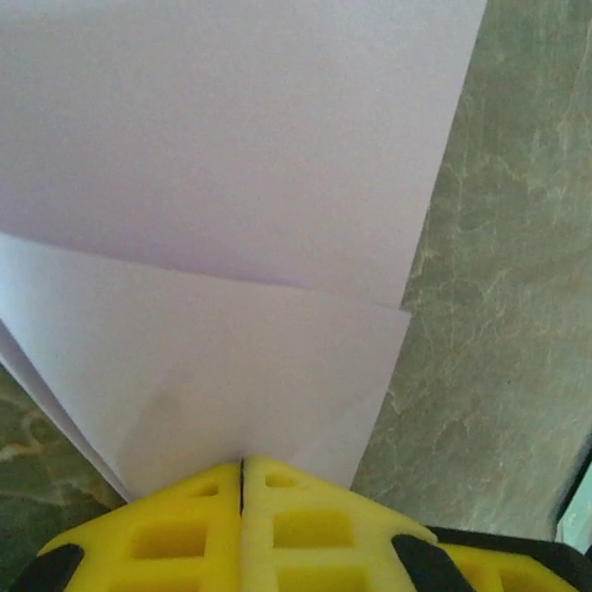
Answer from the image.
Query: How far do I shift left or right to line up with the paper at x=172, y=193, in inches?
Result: left by 0.5
